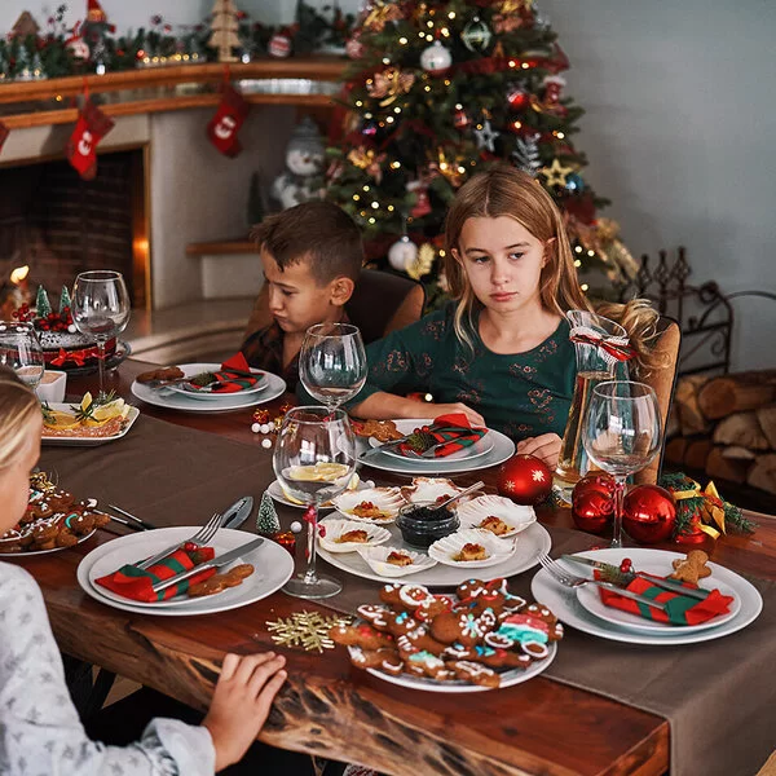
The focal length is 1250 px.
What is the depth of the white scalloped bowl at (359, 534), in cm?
159.0
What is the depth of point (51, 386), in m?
2.20
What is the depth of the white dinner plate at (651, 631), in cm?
140.5
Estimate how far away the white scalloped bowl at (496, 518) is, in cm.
163.6
